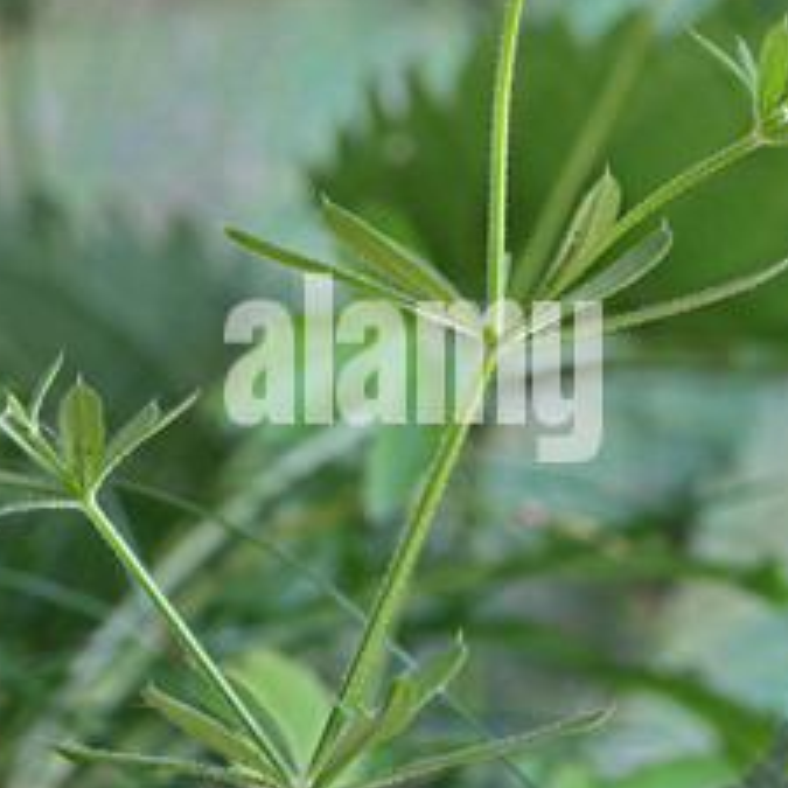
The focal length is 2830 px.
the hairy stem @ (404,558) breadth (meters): 0.003
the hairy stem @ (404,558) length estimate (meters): 0.055
